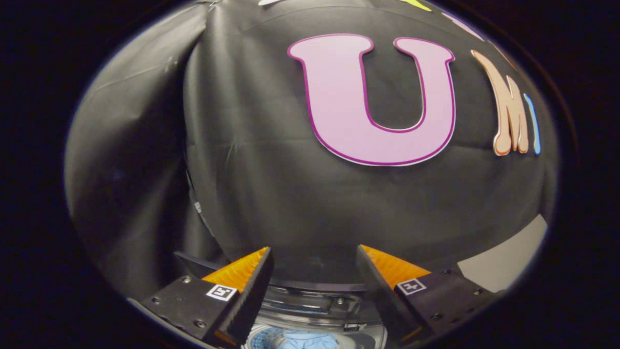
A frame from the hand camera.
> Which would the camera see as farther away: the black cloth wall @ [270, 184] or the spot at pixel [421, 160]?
The black cloth wall @ [270, 184]
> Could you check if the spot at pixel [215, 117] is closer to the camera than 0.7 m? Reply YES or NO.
YES
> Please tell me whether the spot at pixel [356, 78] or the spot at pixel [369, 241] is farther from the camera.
The spot at pixel [369, 241]
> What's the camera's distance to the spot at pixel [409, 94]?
0.229 m
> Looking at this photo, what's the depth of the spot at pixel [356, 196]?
0.321 m
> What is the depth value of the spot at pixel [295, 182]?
0.336 m
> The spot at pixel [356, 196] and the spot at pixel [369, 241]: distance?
0.132 m
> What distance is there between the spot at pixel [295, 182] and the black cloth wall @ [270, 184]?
0.055 m
